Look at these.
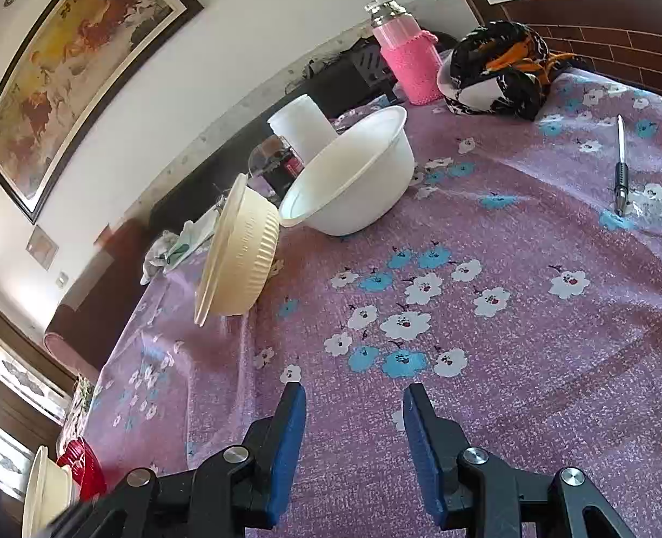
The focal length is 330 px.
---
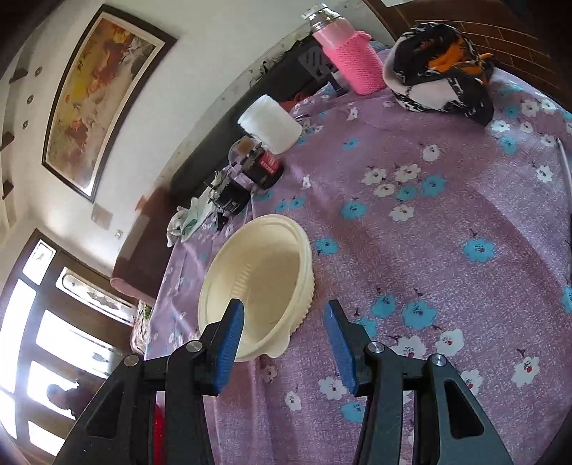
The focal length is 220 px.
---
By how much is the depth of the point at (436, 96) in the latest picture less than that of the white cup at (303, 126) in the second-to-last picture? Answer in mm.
347 mm
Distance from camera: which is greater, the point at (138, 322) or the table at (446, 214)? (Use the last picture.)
The point at (138, 322)
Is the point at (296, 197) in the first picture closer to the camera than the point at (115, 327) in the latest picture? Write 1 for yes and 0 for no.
1
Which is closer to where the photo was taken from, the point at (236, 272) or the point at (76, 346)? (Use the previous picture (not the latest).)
The point at (236, 272)
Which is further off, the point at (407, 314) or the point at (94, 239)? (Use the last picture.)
The point at (94, 239)
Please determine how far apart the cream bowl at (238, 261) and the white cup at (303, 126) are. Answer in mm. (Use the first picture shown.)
Around 335 mm
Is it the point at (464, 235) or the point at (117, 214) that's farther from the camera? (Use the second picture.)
The point at (117, 214)
